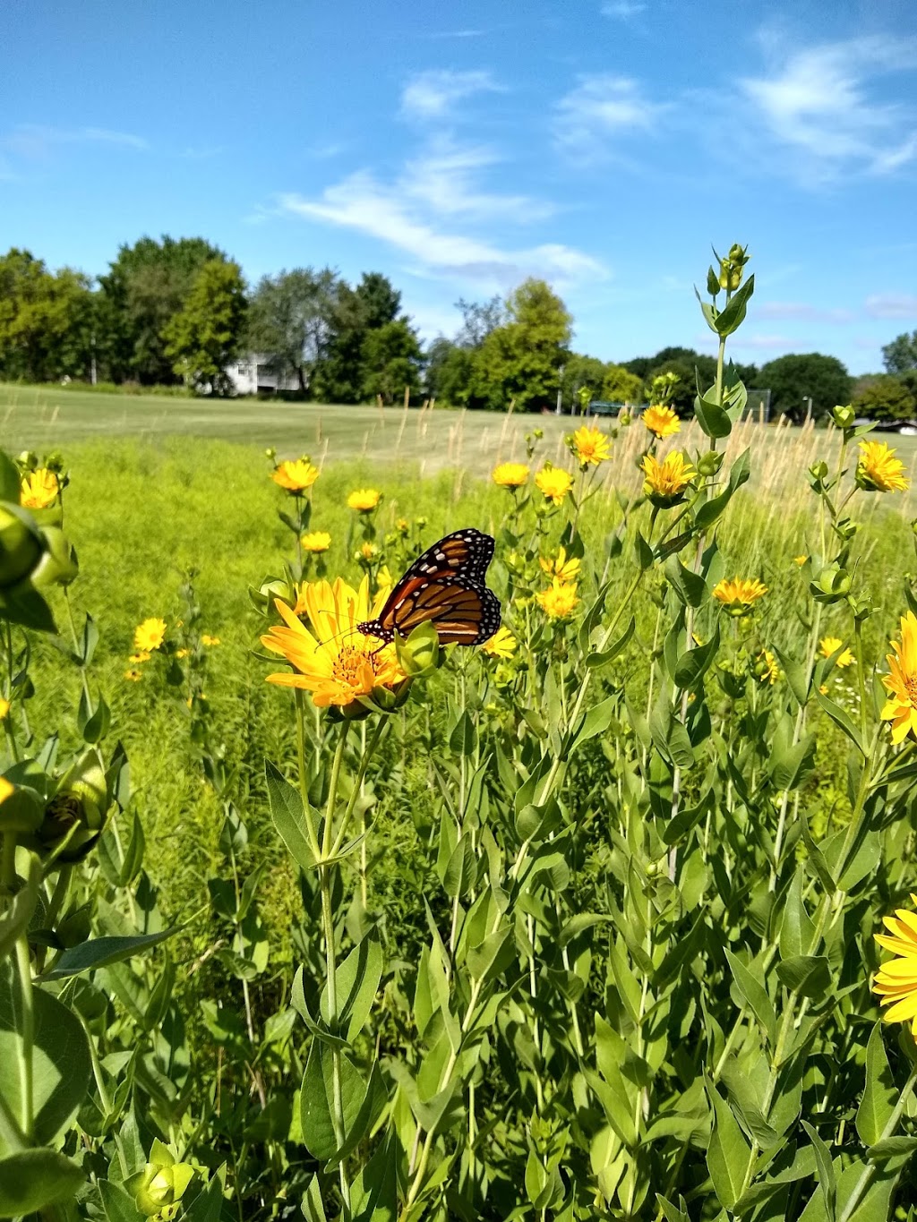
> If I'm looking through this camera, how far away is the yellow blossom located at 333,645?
About 0.606 m
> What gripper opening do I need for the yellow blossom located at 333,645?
About 0.083 m
